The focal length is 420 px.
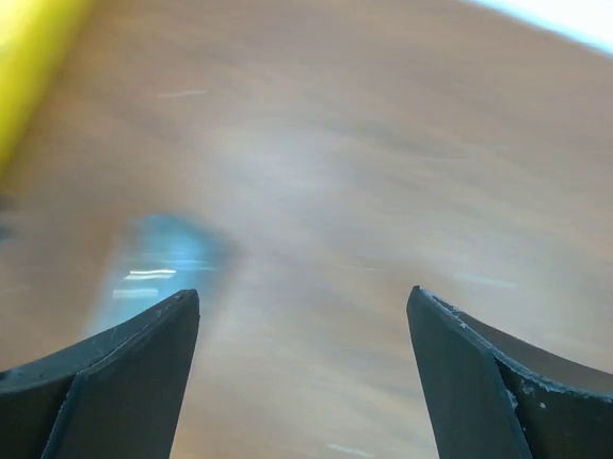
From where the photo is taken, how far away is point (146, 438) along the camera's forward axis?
98 millimetres

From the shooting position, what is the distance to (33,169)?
1.629 feet

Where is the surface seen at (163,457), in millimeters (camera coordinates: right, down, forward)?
(-39, 62, 110)

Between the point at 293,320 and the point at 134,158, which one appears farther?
the point at 134,158

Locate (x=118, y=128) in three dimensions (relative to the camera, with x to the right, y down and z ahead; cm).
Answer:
(-21.0, -11.3, 47.1)

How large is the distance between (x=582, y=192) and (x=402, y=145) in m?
0.156

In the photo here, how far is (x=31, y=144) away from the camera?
1.642 ft

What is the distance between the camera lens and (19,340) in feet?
1.572

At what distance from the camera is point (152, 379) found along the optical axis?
10.2 cm

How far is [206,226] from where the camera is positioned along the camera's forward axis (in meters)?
0.432

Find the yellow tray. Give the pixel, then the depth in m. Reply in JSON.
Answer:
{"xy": [10, 79], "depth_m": 0.464}

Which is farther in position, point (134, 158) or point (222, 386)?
point (134, 158)

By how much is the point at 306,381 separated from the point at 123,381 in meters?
0.327

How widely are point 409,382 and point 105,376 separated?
33.6cm

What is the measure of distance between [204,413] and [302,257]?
0.188 metres

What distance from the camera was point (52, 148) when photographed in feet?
1.614

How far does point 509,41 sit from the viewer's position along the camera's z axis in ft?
1.234
